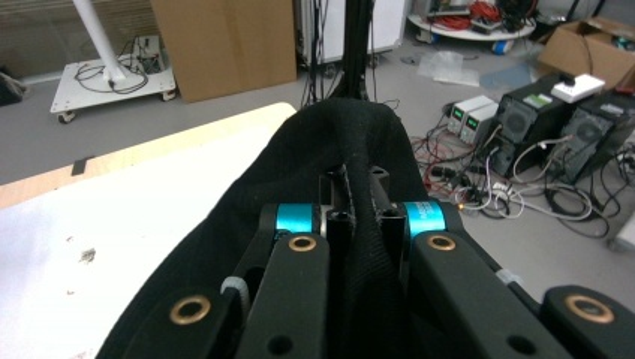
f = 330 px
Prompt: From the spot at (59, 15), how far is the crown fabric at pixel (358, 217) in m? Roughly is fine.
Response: 2.9

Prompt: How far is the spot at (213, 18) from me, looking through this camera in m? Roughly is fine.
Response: 1.8

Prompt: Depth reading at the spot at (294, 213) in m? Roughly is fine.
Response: 0.1

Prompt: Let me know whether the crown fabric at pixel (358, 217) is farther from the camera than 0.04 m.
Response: yes

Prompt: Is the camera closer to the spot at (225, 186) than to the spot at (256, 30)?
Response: yes

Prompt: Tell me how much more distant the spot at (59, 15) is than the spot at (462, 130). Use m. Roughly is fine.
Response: 0.5

